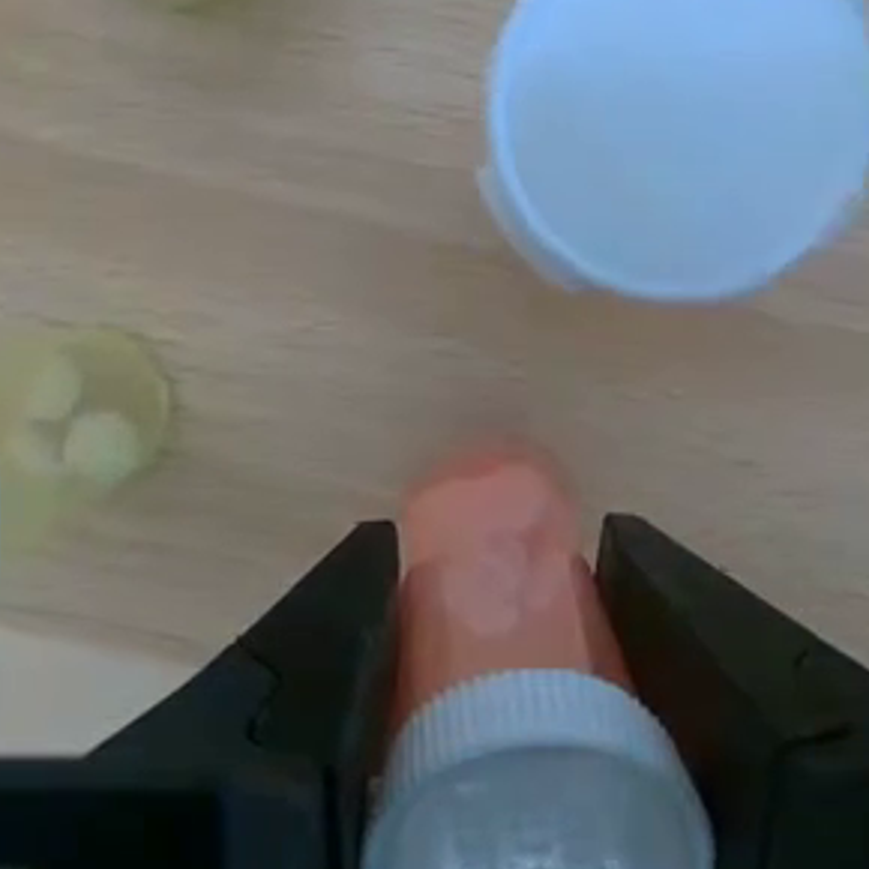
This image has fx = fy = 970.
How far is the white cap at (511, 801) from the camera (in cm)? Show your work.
Actual size ≈ 2.2 cm
Endpoints: (382, 801), (699, 801)
Size in pixels = 699 − 382 = 317 px
Depth = focal length × actual size / size in pixels = 970 × 2.2 / 317 = 6.7 cm
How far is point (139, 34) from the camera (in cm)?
13.7
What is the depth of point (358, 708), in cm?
6.7
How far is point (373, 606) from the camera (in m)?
0.081
